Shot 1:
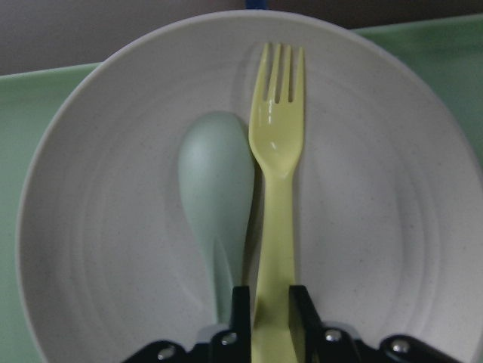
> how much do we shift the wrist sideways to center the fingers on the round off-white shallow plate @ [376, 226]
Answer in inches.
right: 1.9
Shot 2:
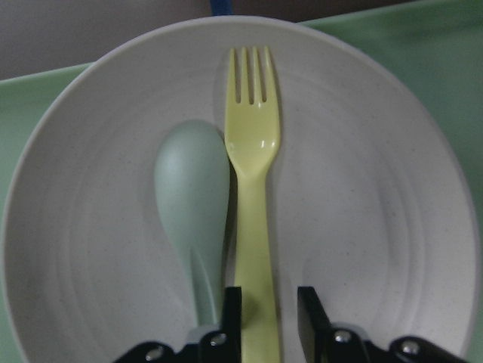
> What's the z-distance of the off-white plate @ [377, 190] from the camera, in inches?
6.3
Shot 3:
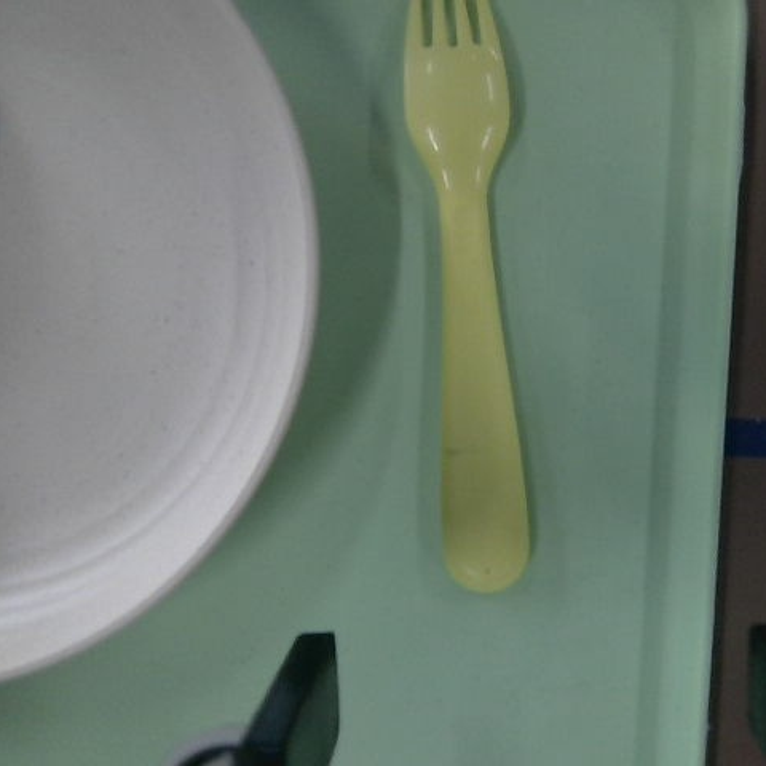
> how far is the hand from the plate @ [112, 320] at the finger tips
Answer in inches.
5.4
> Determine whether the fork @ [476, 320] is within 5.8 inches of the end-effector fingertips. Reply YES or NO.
YES
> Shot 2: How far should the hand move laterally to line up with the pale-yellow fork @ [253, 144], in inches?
left: 0.3
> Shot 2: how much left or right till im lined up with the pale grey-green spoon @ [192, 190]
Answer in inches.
left: 1.4
